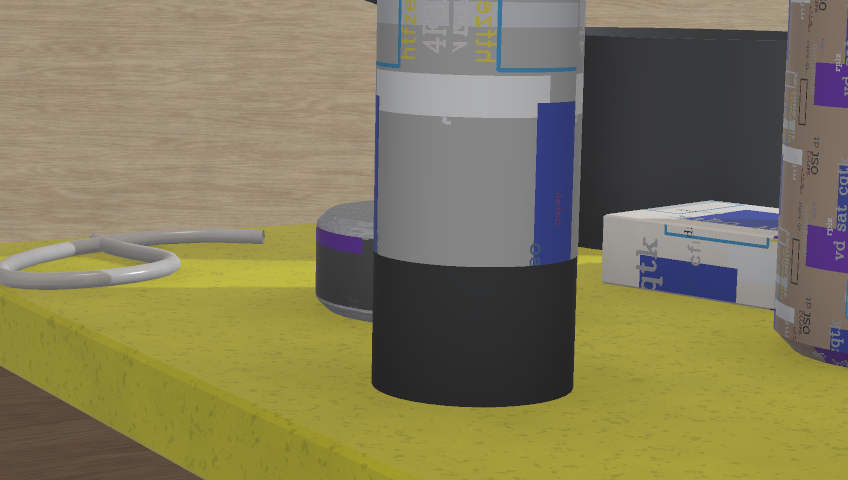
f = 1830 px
Now determine: the surface at (798, 45) or the box near (695, 251), which is farther from the camera? Answer in a sentence.
The box near (695, 251) is the more distant one.
Now determine: the surface at (793, 421) or the surface at (91, 159), which is farther from the camera? Answer in a sentence.
The surface at (91, 159) is the more distant one.
Now determine: the surface at (364, 174) or the surface at (431, 40), which is farther from the camera? Answer in a sentence.
The surface at (364, 174) is the more distant one.
Depth reading at the surface at (459, 87)? Answer in a sentence.
Its depth is about 50.4 cm.
What distance is the surface at (423, 341) from the camera at? Tell me briefly.
Approximately 51.7 cm.
What is the Euclidean distance between the box near (695, 251) and the surface at (798, 45)? Tell me briefly.
~13.3 cm
